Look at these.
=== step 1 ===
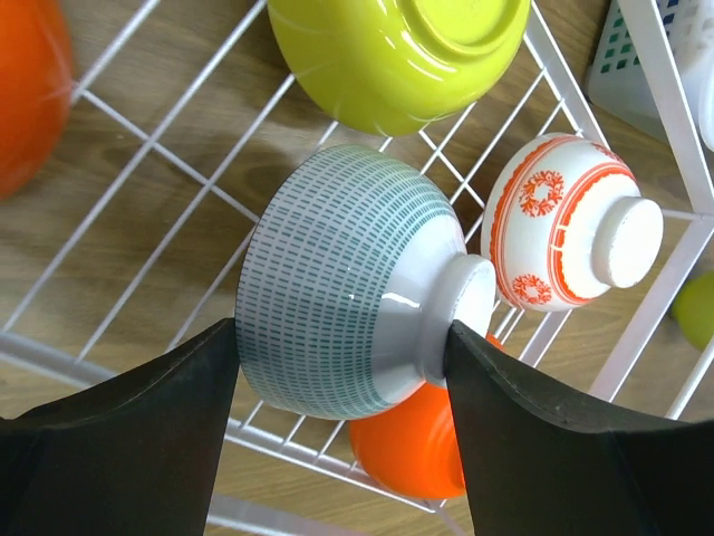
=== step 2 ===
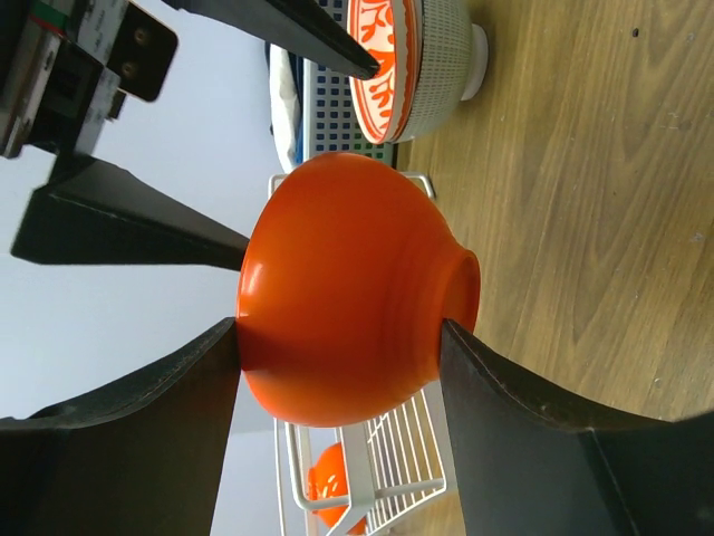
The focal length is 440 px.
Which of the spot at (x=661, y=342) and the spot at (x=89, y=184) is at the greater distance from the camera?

spot at (x=661, y=342)

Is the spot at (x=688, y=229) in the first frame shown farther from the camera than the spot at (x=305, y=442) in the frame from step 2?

No.

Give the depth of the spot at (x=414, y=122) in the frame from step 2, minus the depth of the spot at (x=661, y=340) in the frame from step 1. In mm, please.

-250

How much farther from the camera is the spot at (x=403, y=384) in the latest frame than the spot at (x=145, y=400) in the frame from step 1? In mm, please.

59

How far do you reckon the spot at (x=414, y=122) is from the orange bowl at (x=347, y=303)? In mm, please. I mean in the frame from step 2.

183

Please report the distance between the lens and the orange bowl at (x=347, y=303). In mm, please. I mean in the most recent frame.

129

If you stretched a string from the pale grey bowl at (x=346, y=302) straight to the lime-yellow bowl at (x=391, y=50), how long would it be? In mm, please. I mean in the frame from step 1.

89

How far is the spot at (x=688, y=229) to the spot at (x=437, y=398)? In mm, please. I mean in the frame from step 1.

205

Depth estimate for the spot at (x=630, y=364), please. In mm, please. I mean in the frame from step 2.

184

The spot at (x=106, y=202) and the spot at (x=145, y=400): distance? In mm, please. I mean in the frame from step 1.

146

